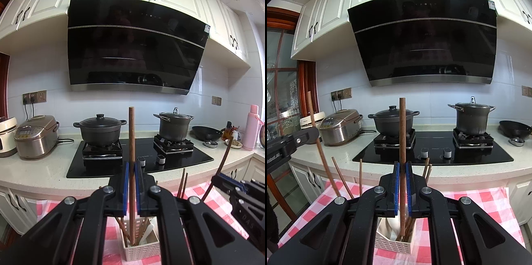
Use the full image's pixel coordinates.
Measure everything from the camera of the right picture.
Query: Do you think the spot at pixel (418, 148) or the spot at pixel (328, 64) is closer to the camera?
Result: The spot at pixel (418, 148)
Query: I'd like the distance from the camera to the spot at pixel (440, 120). [centimeters]
Result: 95.8 cm
Query: Range to the spot at pixel (486, 84)? [centimeters]
Result: 77.3 cm
Query: Depth estimate for the spot at pixel (349, 76), please. [centimeters]
Result: 100.4 cm
Query: Need depth of the spot at pixel (397, 94) from the camera. [centimeters]
Result: 97.2 cm
Query: Check whether the distance from the camera to the spot at pixel (446, 71) is below 50 cm.
Result: No
